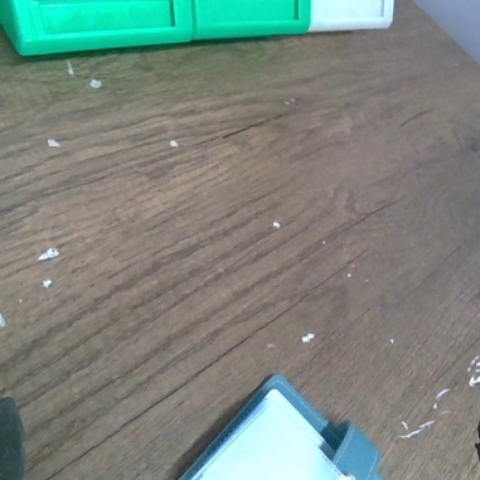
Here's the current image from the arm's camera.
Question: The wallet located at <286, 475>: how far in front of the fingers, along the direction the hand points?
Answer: Approx. 8.4cm.

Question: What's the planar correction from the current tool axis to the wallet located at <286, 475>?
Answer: Right by 1.6cm, down by 11.4cm.

